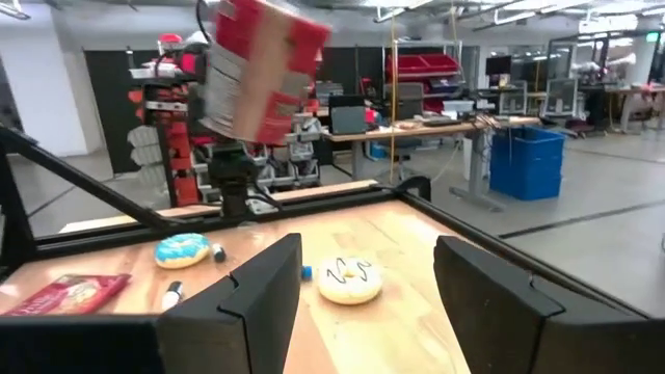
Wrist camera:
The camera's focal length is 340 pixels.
(1) How far should the end effector advance along its axis to be level with the sprinkled donut at pixel (x=349, y=276)? No need to be exact. Reply in plain English.
Solution: The approach-axis offset between the TCP and the sprinkled donut at pixel (x=349, y=276) is 27 centimeters.
